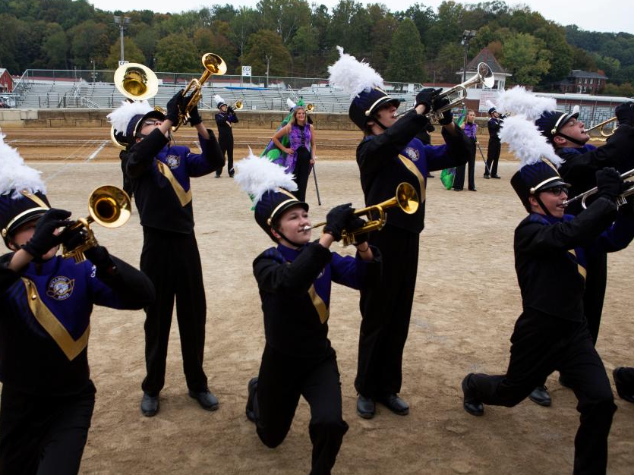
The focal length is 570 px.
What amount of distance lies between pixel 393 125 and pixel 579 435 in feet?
8.17

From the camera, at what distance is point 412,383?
5216mm

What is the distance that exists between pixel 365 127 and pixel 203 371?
256 cm

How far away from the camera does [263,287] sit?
12.1 ft

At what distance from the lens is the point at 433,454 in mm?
4168

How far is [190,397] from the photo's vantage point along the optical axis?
16.2ft

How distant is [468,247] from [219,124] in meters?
8.33

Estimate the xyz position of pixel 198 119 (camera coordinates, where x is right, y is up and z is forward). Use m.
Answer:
(-1.02, 1.01, 4.90)

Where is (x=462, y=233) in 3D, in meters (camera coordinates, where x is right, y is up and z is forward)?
(2.77, 0.08, 10.99)

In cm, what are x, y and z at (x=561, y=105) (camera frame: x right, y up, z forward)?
(2420, 1312, 5717)

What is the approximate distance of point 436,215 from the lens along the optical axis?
1256cm

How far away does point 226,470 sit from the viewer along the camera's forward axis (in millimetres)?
3932

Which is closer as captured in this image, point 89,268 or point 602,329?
point 89,268

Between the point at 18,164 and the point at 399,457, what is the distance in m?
3.19

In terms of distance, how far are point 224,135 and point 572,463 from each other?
43.9 ft

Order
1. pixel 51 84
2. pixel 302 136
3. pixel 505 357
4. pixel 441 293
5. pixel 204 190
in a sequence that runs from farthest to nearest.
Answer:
1. pixel 51 84
2. pixel 204 190
3. pixel 302 136
4. pixel 441 293
5. pixel 505 357

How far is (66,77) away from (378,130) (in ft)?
175

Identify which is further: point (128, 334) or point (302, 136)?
point (302, 136)

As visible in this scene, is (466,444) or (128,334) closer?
(466,444)

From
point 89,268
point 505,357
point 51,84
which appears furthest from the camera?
point 51,84

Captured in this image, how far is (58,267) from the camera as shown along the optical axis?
3253 mm

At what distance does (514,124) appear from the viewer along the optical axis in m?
4.46

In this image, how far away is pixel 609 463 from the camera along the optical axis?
408 cm
